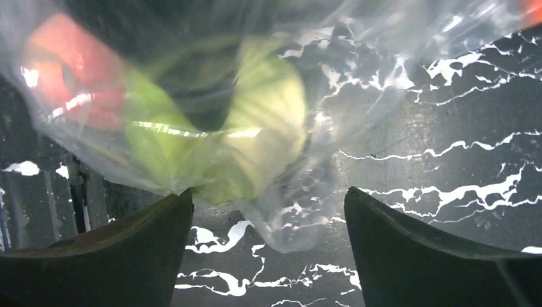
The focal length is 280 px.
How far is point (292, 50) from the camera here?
0.208 meters

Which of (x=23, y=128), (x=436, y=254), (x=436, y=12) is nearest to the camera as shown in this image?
(x=436, y=254)

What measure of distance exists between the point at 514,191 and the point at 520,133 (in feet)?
0.146

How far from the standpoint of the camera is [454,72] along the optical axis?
205mm

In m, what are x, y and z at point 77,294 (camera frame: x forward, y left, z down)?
(0.062, 0.044, 0.031)

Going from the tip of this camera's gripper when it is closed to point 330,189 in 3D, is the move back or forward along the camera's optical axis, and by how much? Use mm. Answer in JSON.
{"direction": "forward", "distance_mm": 69}

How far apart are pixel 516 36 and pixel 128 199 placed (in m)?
0.321

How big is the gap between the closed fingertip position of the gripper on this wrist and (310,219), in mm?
85

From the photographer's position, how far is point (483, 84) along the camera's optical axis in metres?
0.205

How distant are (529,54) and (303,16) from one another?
0.168 metres

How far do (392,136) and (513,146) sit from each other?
0.092m

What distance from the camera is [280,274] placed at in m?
0.227

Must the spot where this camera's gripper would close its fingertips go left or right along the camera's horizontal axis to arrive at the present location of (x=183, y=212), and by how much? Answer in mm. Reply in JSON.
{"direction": "left", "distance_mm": 40}

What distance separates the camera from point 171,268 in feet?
0.386

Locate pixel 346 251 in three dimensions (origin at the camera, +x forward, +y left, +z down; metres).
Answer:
(0.222, -0.060, 0.076)

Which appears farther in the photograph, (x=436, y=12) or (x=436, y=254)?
(x=436, y=12)

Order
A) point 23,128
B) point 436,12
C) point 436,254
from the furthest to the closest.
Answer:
1. point 23,128
2. point 436,12
3. point 436,254

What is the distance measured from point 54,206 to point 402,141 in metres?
0.290

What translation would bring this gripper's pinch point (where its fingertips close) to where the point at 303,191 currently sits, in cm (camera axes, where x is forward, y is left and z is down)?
(7.0, -2.7, 0.9)

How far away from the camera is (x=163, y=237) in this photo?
0.108 m

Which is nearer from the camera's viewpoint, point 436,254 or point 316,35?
point 436,254

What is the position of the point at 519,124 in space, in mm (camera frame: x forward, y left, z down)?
(207, -187, -24)

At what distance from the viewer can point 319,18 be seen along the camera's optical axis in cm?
20.5

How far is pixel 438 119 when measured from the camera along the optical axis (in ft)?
0.686

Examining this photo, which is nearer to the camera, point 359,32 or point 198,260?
point 359,32

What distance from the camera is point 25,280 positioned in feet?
0.167

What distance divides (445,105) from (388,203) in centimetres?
8.5
